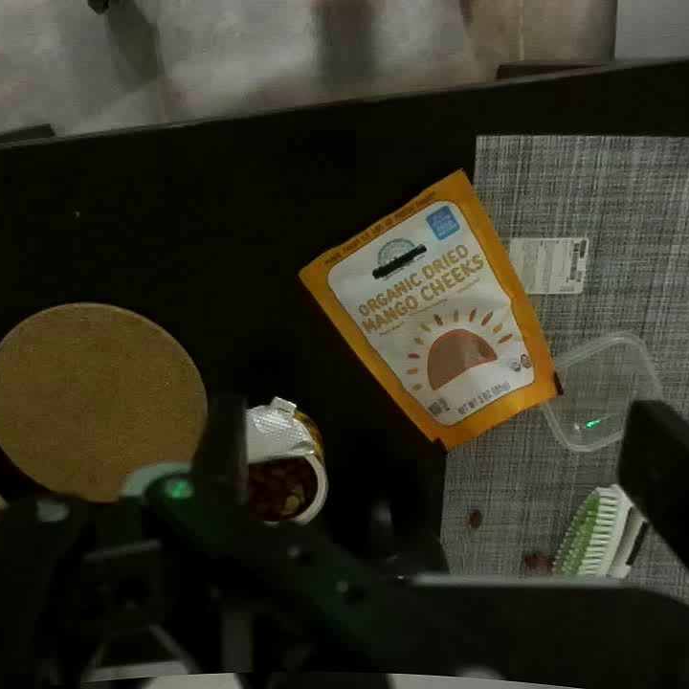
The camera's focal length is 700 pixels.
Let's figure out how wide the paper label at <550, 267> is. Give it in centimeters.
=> 5.7 cm.
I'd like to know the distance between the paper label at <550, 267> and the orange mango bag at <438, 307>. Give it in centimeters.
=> 9.5 cm.
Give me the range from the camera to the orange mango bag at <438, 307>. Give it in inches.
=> 21.2 in.
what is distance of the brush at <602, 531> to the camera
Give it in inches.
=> 23.7 in.
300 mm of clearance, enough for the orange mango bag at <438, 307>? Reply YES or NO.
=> YES.
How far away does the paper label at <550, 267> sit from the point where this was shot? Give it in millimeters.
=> 547 mm.
